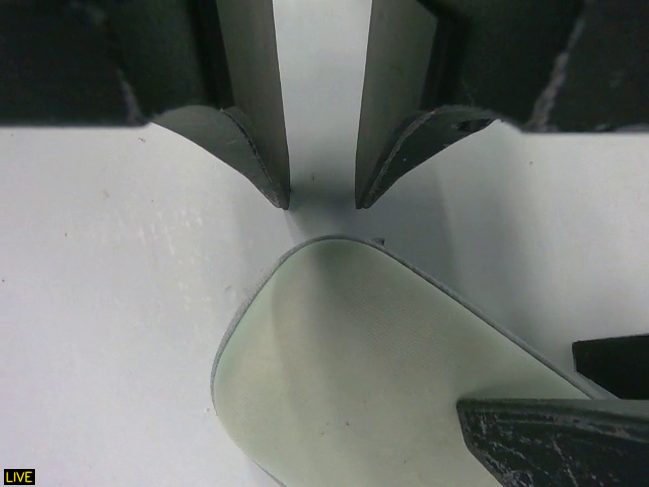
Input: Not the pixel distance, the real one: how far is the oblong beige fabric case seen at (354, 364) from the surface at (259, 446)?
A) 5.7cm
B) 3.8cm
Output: B) 3.8cm
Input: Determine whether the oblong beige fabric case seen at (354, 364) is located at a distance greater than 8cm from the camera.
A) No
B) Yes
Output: B) Yes
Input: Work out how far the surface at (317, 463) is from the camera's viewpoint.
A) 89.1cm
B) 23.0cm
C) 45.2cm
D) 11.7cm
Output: D) 11.7cm
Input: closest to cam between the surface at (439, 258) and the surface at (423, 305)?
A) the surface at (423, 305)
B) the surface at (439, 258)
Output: A) the surface at (423, 305)
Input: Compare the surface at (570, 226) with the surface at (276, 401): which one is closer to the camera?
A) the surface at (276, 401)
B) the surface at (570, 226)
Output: A) the surface at (276, 401)
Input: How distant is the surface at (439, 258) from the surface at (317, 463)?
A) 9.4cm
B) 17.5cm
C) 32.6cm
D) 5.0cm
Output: A) 9.4cm
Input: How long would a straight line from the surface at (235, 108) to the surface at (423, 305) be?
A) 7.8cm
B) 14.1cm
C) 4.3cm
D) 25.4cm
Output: A) 7.8cm
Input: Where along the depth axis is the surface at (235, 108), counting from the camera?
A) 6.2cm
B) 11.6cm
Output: A) 6.2cm
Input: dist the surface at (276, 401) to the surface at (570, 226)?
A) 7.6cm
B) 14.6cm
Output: B) 14.6cm
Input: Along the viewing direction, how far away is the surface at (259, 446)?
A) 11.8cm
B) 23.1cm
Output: A) 11.8cm
